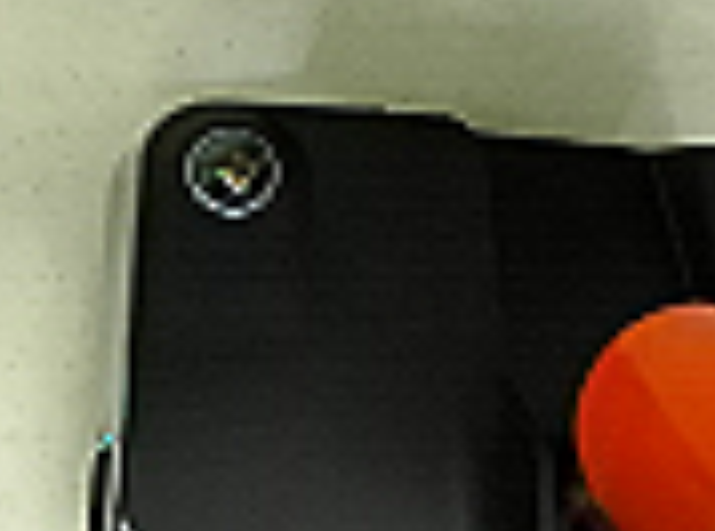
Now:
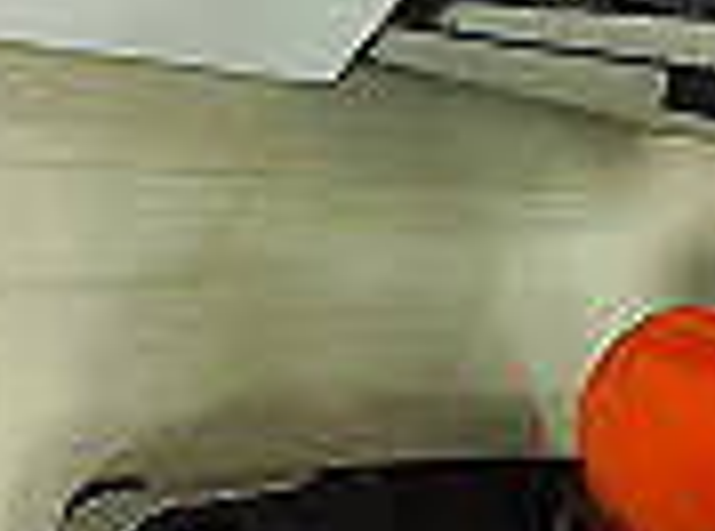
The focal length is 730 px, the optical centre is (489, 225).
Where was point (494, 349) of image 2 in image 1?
[631, 87]
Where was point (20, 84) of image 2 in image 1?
out of view
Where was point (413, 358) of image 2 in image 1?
[534, 85]
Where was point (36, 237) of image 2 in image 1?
out of view
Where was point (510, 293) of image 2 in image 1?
[651, 27]
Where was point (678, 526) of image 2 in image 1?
on the gripper
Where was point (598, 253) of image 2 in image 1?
out of view
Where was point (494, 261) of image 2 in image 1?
out of view
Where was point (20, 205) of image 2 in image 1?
out of view
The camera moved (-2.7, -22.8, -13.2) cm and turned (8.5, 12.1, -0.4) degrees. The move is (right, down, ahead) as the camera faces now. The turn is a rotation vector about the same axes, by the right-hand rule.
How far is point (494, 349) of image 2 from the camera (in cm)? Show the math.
Same point in image 1: (631, 87)
Lens distortion: small
Without the rotation = (631, 87) rotated by (-8.5, -12.1, 0.4) degrees = (474, 199)
Disparity in y = 199 − 349 = -150 px
Pixels from centre = 199 − 225 = -26 px
Depth = (focal length × move down − pixels from centre × move ahead) / disparity = (730 × (-22.8) − (-26) × (-13.2)) / (-150) = (-16644 − 343.2) / (-150) = -16987.2 / (-150) = 113.2 cm
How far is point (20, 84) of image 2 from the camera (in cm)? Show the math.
Same point in image 1: out of view, so can't triangulate
Depth by eye ≈ 86.3 cm
